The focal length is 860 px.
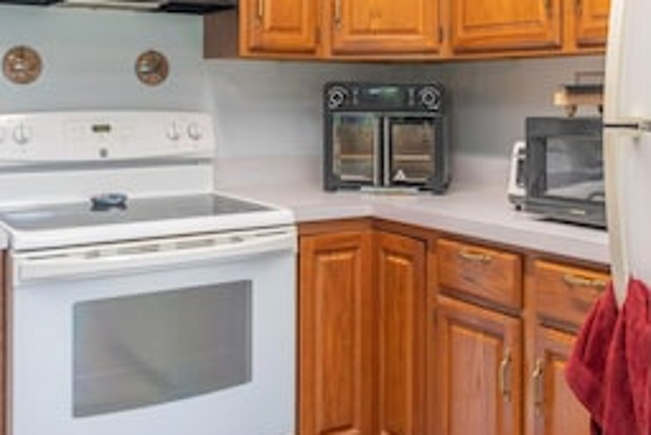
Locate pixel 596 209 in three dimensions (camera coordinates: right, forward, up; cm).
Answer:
(66, 207, 2)

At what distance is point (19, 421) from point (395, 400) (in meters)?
1.06

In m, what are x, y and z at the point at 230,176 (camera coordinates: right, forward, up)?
(-0.33, 3.07, 0.15)

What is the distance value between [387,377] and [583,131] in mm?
997

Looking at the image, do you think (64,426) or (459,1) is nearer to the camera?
(64,426)

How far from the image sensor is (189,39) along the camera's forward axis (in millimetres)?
2957

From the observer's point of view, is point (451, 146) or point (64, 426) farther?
point (451, 146)

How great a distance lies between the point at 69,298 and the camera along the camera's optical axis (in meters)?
2.20

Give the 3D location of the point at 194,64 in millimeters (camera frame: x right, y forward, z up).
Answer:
(-450, 2976, 532)

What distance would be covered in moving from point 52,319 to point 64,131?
2.30ft

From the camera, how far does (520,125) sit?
9.59ft

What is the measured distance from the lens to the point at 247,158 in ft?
10.2

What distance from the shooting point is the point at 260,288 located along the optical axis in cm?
247

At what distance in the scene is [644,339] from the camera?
1.41 meters

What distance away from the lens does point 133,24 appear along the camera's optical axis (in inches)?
112

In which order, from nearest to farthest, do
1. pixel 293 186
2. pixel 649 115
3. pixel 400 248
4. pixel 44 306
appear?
pixel 649 115 < pixel 44 306 < pixel 400 248 < pixel 293 186

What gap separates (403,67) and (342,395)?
1.28 meters

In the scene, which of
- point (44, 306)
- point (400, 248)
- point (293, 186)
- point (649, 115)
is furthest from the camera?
point (293, 186)

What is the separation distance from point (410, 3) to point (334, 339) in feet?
3.60

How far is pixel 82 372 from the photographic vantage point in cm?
225

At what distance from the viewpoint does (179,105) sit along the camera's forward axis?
9.72ft

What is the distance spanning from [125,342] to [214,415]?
0.33m

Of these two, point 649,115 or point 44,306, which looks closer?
point 649,115
